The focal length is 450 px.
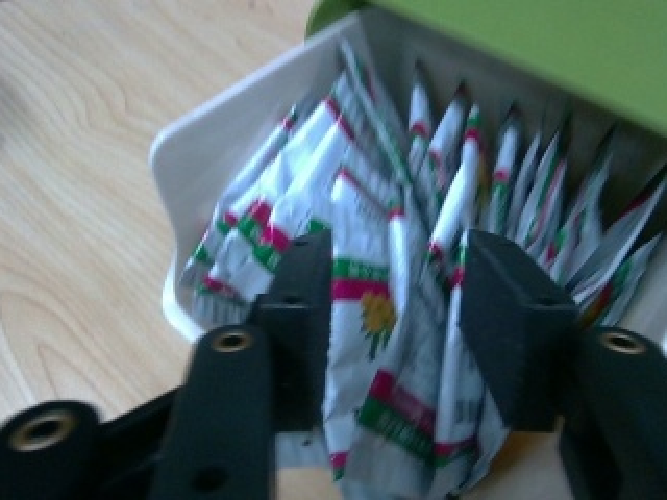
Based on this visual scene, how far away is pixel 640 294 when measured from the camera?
12.6cm

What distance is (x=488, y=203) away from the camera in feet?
0.464

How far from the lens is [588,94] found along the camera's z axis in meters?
0.125

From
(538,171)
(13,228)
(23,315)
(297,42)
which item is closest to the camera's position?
(538,171)

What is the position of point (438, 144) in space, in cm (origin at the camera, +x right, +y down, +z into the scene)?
(3.6, -3.6, 15.3)

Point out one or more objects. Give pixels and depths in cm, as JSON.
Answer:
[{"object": "green lid", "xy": [582, 63], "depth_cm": 13.3}]

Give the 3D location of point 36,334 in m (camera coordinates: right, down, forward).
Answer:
(-0.139, 0.040, 0.217)

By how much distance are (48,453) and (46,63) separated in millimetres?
383

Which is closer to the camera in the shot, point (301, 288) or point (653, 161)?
point (301, 288)

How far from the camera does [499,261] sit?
84 mm

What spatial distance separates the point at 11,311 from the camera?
0.735 ft

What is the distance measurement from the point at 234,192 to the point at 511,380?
0.114m

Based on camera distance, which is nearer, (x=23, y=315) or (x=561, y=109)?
(x=561, y=109)

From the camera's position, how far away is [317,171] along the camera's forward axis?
0.490 ft

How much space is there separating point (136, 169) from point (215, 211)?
0.503 ft

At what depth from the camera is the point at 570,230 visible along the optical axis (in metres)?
0.129

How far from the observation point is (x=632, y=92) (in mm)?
125

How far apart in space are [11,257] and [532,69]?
25.9 cm
